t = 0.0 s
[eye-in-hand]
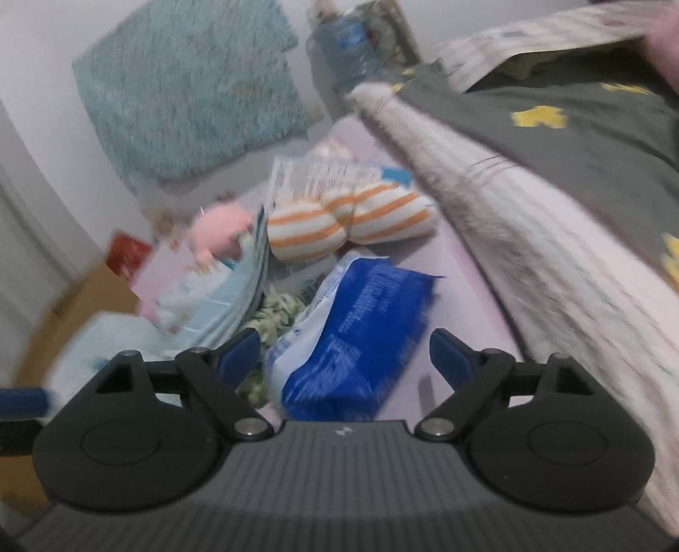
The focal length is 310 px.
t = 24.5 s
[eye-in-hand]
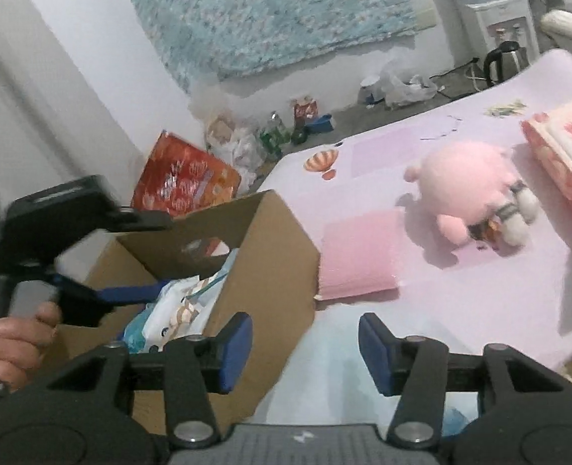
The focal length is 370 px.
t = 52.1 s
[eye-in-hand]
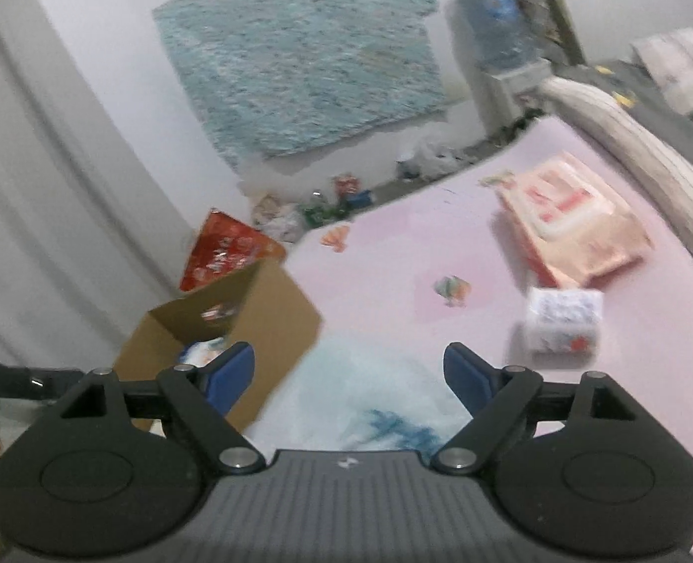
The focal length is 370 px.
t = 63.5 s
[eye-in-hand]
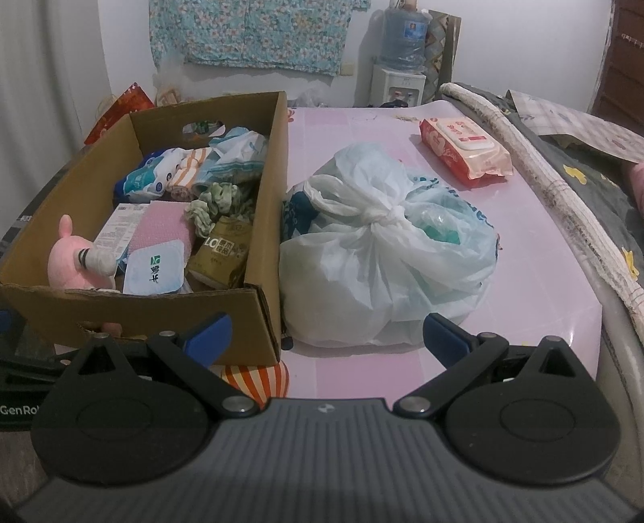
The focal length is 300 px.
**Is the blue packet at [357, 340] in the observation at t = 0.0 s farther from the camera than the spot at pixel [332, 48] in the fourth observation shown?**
No.

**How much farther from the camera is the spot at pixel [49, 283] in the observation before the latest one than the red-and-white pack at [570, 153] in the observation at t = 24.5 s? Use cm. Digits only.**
85.1

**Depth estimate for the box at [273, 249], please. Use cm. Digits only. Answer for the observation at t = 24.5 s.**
33.3

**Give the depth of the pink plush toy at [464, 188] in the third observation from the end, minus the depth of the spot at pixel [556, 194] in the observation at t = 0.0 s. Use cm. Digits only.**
14.1

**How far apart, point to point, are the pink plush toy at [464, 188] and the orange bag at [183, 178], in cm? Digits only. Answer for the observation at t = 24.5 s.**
139.0

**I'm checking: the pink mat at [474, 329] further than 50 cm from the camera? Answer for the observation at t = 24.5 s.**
No.

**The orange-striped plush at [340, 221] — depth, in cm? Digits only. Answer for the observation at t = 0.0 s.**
22.4

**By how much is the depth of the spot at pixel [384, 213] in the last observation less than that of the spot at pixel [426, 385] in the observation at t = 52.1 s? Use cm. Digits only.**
4.6

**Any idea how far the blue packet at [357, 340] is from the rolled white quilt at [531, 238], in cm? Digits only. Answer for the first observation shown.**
12.0

